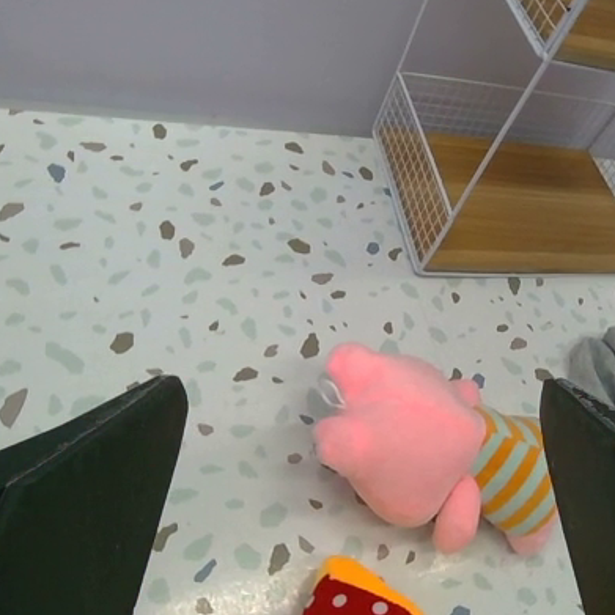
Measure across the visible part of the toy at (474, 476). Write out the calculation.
Real span ≈ 16.3 cm
Edges: (341, 402), (552, 519)
Span in the image = √((552 − 341)² + (519 − 402)²) = 241 px
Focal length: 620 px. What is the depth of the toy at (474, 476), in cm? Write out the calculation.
Distance from the camera = focal length × real span / span in the image = 620 × 16.3 / 241 = 41.9 cm
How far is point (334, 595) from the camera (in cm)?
34.6
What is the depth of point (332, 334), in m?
0.509
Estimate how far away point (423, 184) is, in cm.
58.0
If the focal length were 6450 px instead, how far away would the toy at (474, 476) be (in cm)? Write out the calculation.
Distance from the camera = focal length × real span / span in the image = 6450 × 16.3 / 241 = 436.2 cm
